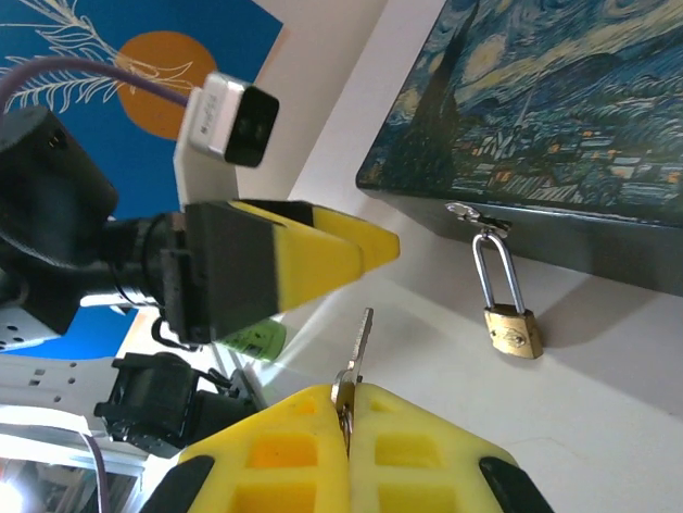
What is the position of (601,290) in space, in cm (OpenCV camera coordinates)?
(13.6, 1.8, 22.1)

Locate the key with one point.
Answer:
[359,341]

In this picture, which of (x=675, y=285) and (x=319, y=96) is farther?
(x=319, y=96)

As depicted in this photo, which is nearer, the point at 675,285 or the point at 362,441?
the point at 362,441

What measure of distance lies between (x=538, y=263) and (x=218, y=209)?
0.19 metres

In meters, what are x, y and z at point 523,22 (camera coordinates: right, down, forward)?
(0.098, -0.126, 0.228)

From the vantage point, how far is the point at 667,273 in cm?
16.8

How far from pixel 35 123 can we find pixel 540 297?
282 millimetres

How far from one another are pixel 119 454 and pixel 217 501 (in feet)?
2.40

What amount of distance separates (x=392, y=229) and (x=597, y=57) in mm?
254

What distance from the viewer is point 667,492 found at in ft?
0.55

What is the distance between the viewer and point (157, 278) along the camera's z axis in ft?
0.77

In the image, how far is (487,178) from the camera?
200 mm

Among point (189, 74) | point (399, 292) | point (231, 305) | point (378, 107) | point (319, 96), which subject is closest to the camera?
point (231, 305)

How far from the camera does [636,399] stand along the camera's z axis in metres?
0.19

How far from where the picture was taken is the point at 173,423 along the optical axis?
1.306 feet

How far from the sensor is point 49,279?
0.26m

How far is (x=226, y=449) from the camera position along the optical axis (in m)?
0.07
